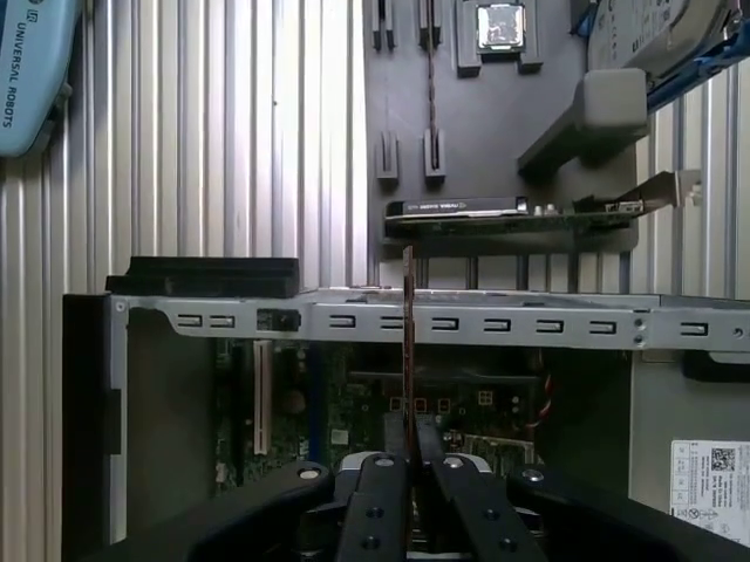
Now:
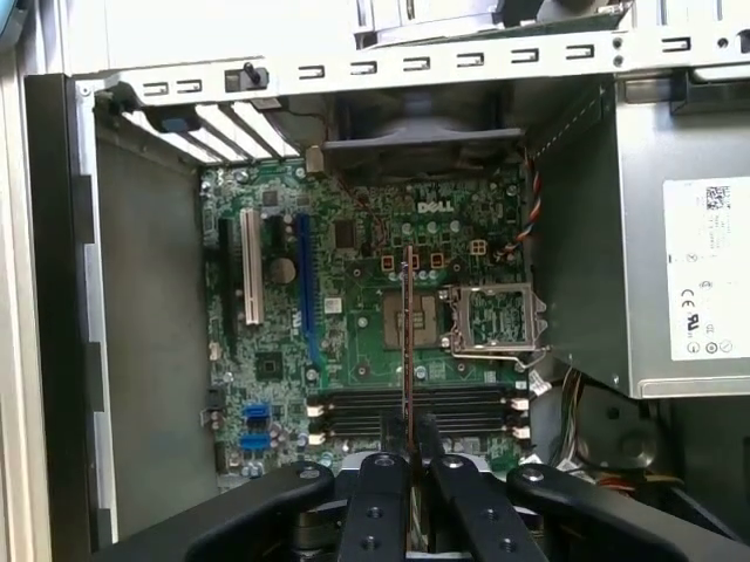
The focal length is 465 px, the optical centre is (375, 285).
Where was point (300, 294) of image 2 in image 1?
[308, 425]
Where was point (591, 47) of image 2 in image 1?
[613, 324]
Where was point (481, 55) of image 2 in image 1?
[507, 321]
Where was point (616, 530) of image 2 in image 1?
on the gripper
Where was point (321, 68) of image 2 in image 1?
[352, 318]
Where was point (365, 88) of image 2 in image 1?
[394, 341]
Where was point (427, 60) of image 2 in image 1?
[455, 321]
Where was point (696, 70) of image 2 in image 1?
[710, 354]
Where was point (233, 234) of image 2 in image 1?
[246, 363]
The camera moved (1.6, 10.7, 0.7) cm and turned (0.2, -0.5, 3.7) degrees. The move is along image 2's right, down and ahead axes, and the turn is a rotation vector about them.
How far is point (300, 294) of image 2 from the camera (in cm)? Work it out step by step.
Same point in image 1: (308, 425)
Lens distortion: small
Corrected for the turn = (308, 425) rotated by (-0.2, 0.5, -3.7) degrees = (321, 431)
Disparity in y = 431 − 294 = 137 px
Pixels from centre = 431 − 285 = 146 px
Depth = (focal length × move down − pixels from centre × move ahead) ÷ disparity = (465 × 10.7 − 146 × 0.7) ÷ 137 = (4975.5 − 102.2) ÷ 137 = 4873.3 ÷ 137 = 35.6 cm
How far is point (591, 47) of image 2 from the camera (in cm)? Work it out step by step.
Same point in image 1: (613, 324)
Lens distortion: small
Corrected for the turn = (613, 324) rotated by (-0.2, 0.5, -3.7) degrees = (620, 310)
Disparity in y = 310 − 47 = 263 px
Pixels from centre = 310 − 285 = 25 px
Depth = (focal length × move down − pixels from centre × move ahead) ÷ disparity = (465 × 10.7 − 25 × 0.7) ÷ 263 = (4975.5 − 17.5) ÷ 263 = 4958 ÷ 263 = 18.9 cm
